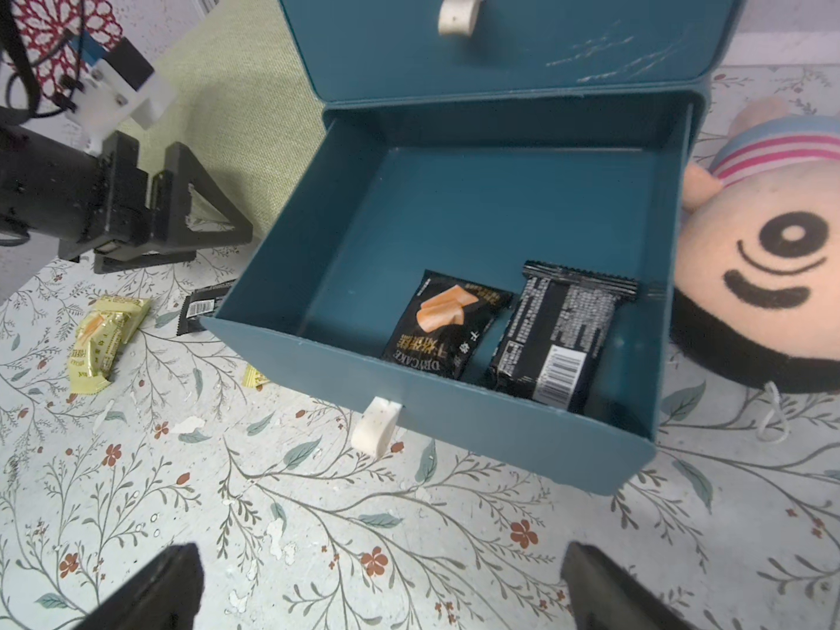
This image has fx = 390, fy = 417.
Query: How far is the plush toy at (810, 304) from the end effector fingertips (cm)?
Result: 21.9
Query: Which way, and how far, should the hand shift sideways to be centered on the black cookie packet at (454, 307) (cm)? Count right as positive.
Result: +3.6
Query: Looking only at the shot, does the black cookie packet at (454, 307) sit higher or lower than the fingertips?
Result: higher
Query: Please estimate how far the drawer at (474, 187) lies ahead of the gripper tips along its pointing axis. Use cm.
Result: 21.6
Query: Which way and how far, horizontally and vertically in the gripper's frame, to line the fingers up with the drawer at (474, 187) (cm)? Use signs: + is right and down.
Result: (+5.9, -5.9)
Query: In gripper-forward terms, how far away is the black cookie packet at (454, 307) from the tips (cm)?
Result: 12.8
